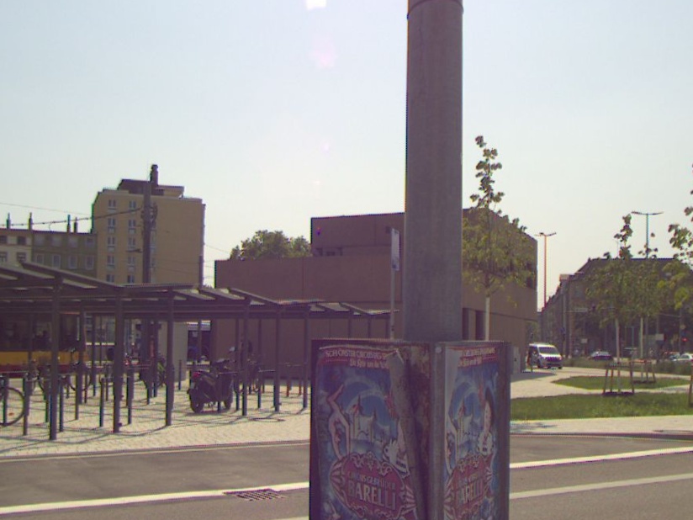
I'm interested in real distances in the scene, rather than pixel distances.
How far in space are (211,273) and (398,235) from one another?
31593 mm

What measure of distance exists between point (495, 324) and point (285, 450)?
31.5m

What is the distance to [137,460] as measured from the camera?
9.57 metres

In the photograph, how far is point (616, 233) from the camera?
27.2 m

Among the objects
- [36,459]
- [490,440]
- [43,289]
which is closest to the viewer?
[36,459]

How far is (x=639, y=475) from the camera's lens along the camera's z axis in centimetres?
894

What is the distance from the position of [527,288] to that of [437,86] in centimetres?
4786

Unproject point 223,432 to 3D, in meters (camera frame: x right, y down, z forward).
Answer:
(-1.86, 2.49, 12.26)

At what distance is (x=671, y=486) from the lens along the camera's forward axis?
8372mm

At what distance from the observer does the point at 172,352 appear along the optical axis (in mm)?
30261

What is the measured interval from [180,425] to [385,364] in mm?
12133

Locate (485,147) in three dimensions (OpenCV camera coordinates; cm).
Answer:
(307, -238, 1875)

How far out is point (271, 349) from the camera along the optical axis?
3259 centimetres

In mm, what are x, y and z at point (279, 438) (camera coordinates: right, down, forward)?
(-976, 2505, 11918)

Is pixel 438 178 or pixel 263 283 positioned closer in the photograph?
pixel 438 178

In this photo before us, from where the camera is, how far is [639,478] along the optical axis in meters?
8.84

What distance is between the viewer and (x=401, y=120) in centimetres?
267

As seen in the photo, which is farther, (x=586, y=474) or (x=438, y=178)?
(x=586, y=474)

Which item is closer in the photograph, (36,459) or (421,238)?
(421,238)

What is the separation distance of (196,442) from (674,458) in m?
6.21

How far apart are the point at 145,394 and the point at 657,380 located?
19487 mm

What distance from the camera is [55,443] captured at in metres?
11.3

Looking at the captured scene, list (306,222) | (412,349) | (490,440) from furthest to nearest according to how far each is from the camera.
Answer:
(306,222), (490,440), (412,349)
